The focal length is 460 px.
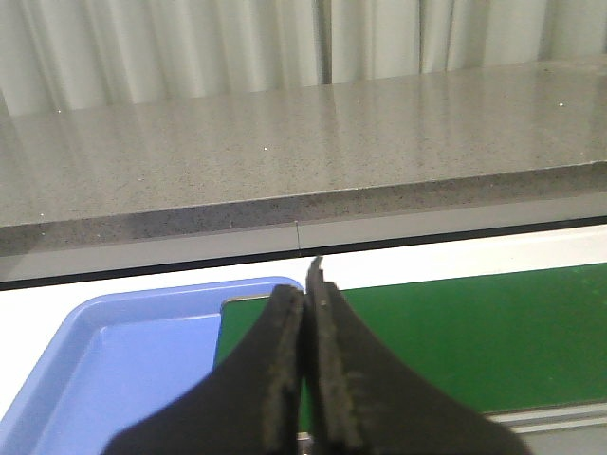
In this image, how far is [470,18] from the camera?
112.4cm

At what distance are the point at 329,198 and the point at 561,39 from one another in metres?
0.95

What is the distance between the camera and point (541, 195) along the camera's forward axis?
24.15 inches

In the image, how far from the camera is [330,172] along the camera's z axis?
652 millimetres

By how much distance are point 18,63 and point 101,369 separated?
3.039 feet

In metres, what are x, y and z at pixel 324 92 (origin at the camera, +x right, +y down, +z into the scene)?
(0.049, -0.272, 1.109)

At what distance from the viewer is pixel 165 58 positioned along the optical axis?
117.3cm

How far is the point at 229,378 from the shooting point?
0.08 m

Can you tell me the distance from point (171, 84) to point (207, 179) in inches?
25.14

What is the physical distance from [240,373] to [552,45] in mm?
1368

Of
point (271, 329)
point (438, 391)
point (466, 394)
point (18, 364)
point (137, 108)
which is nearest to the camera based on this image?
point (438, 391)

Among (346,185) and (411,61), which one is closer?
(346,185)

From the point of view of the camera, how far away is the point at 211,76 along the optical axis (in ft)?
3.85

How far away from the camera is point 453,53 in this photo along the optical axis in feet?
3.79

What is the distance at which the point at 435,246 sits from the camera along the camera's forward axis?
625 millimetres

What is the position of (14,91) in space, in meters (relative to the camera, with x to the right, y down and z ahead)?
(-0.692, -0.275, 1.120)

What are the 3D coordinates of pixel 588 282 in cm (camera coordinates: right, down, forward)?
(25.3, 6.8, 41.7)

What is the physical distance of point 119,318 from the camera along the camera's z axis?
1.743 ft

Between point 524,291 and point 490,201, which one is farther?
point 490,201

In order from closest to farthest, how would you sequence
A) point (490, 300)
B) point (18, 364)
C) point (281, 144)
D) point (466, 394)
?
point (466, 394) → point (490, 300) → point (18, 364) → point (281, 144)

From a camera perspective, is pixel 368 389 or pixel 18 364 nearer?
pixel 368 389

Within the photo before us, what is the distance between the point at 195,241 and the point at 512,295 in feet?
1.27

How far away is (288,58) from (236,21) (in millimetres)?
151
